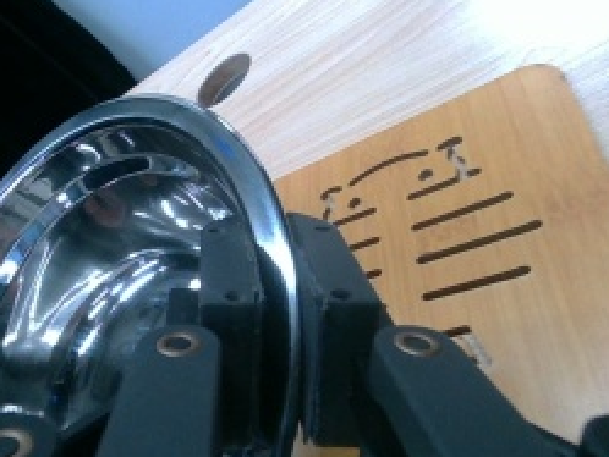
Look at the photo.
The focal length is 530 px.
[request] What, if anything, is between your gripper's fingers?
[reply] The rim of a shiny metal bowl.
[request] depth from camera for the spot at (248, 301)
In m, please. Round it.
[reply] 0.08 metres.
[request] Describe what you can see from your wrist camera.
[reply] My dark gripper fingers are closed around the rim of a shiny, reflective metal bowl on the left. To the right is a tan wooden board with rounded corners and cut-out slots, lying on a pale wood-grain surface with a round hole in it. Beyond the surface, at the top left, there is a black area and a patch of blue.
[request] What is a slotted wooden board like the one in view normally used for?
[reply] A board like this is normally used as a trivet or mat for resting hot pots and dishes on.
